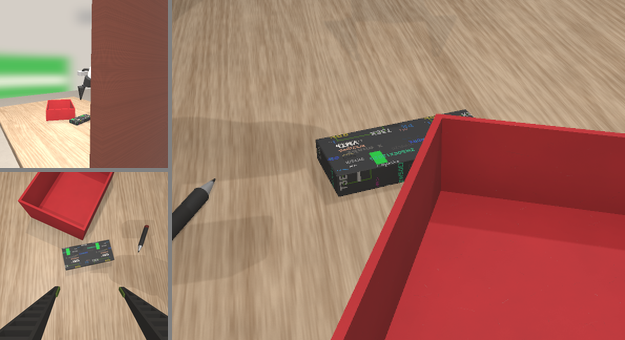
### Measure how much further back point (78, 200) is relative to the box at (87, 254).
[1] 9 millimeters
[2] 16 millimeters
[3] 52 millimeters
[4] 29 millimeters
[3]

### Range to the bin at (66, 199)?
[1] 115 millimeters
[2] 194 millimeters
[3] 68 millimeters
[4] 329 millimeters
[4]

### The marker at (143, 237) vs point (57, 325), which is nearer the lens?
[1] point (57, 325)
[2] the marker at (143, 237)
[1]

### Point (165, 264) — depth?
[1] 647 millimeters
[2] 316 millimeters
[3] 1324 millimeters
[2]

